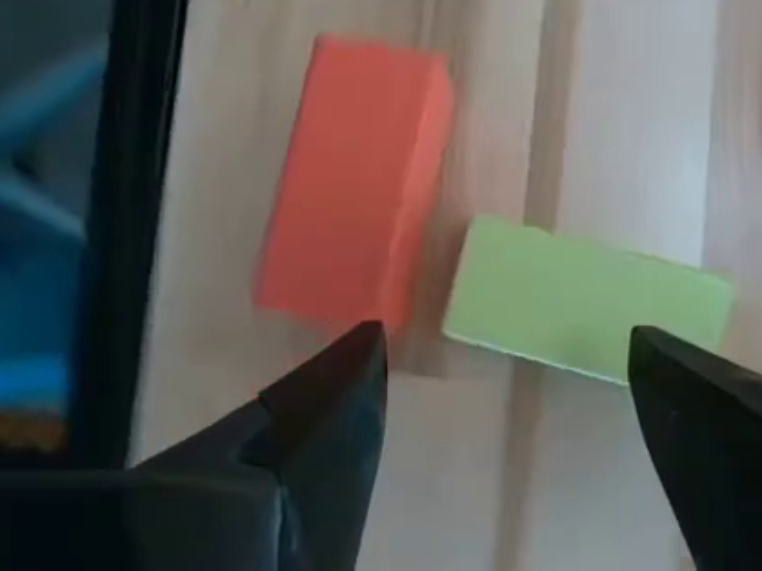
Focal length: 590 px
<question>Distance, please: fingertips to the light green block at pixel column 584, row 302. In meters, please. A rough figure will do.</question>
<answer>around 0.03m</answer>
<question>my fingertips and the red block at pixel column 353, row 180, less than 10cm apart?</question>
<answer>yes</answer>
